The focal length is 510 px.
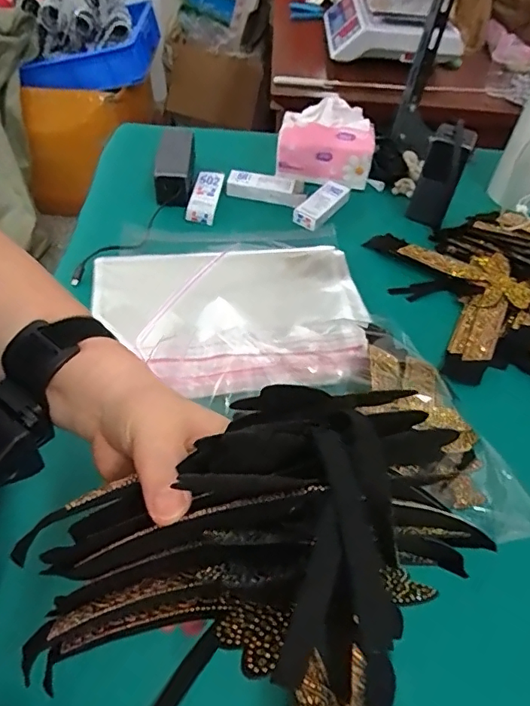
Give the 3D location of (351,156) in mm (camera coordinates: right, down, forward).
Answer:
(132, -300, 776)

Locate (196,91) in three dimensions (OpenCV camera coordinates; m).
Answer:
(-0.260, -0.999, 1.946)

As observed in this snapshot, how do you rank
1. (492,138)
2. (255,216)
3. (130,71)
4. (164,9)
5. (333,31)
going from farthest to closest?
1. (164,9)
2. (130,71)
3. (333,31)
4. (492,138)
5. (255,216)

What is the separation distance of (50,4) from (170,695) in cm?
194.4

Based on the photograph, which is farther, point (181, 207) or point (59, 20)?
point (59, 20)

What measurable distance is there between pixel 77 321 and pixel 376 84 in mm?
1024

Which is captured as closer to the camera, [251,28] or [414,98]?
[414,98]

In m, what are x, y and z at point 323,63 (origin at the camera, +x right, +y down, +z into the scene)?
(0.134, -0.664, 1.170)

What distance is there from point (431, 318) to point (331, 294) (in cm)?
13.1

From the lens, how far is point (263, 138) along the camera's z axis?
3.075ft

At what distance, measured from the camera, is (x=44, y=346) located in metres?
0.294

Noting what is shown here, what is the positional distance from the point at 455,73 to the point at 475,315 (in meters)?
0.878

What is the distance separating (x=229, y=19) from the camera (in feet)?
6.635

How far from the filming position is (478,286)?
2.154ft

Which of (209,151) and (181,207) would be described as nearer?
(181,207)

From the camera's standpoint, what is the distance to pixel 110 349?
301 millimetres

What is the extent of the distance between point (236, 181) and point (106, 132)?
3.587 feet

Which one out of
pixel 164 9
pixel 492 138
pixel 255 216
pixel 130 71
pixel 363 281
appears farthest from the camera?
pixel 164 9

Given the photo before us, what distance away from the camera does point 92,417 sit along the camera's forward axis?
11.08 inches

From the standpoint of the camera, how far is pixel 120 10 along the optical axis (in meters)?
1.659

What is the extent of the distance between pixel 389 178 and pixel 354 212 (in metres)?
0.107

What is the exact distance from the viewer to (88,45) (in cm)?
162.8

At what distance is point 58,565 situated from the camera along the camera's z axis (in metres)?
0.259
